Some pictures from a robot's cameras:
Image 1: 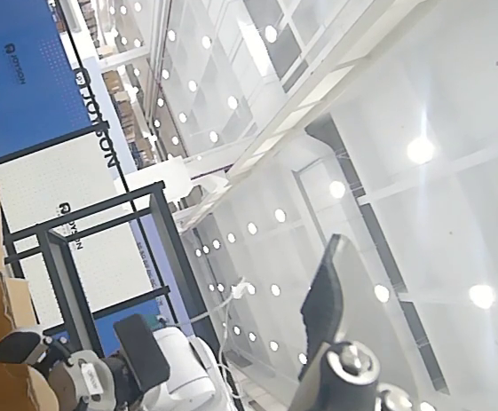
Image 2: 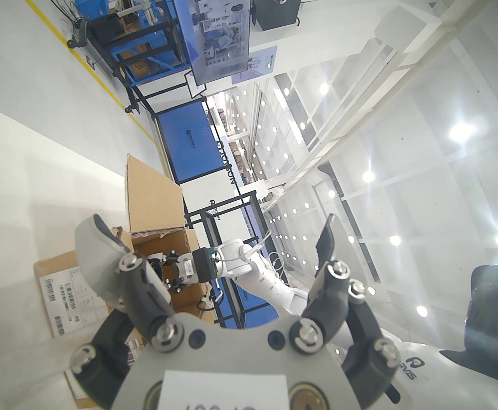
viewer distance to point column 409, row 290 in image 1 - 5.46 m
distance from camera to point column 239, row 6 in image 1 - 5.28 m
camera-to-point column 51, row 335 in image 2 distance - 0.24 m
